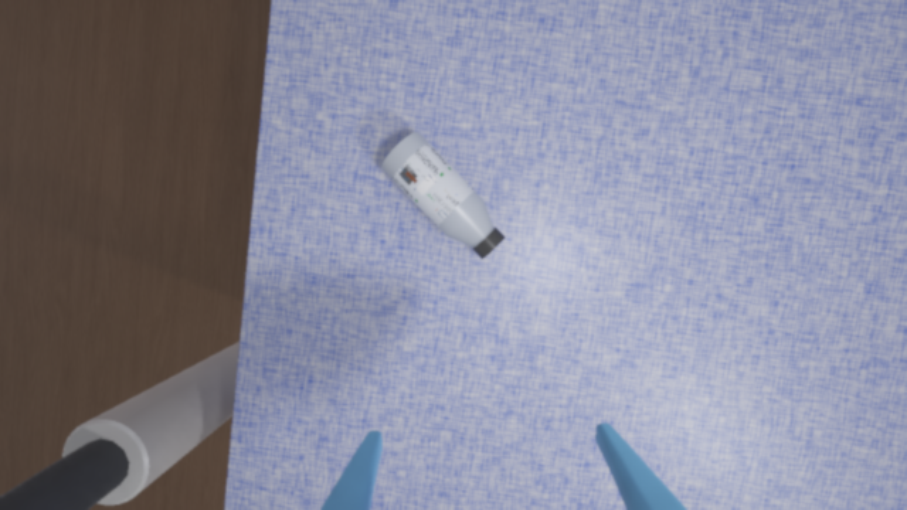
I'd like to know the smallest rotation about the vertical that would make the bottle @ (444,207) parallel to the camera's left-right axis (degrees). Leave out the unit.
46
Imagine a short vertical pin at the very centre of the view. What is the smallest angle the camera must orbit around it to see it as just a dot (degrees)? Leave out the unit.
5
